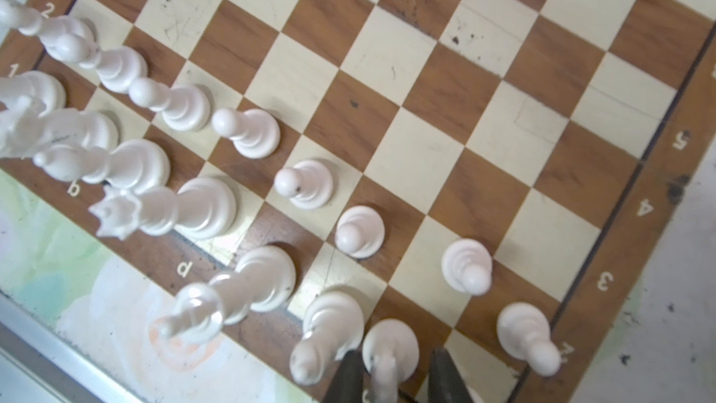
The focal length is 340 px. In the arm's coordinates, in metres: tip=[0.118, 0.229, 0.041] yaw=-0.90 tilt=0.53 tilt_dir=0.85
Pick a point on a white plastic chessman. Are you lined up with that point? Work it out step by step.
White plastic chessman: at (335, 316)
Going straight down, the gripper lands at: (391, 368)
Gap right in the picture ≈ -0.019 m
Gap up in the picture ≈ 0.010 m
Picture right, in the arm's axes = (cos(yaw), sin(yaw)) = (cos(-0.90), sin(-0.90)) = (0.622, -0.783)
Picture up, in the arm's axes = (-sin(yaw), cos(yaw)) = (0.783, 0.622)
Move = gap right * picture right + gap up * picture up = -0.019 * (0.622, -0.783) + 0.010 * (0.783, 0.622) = (-0.004, 0.021) m
Target = tip + move = (0.118, 0.229) + (-0.004, 0.021) = (0.114, 0.250) m
Distance to move = sqrt((-0.004)^2 + 0.021^2) = 0.021 m
Lined up (within 0.02 m)? 0.021 >= 0.02, so no
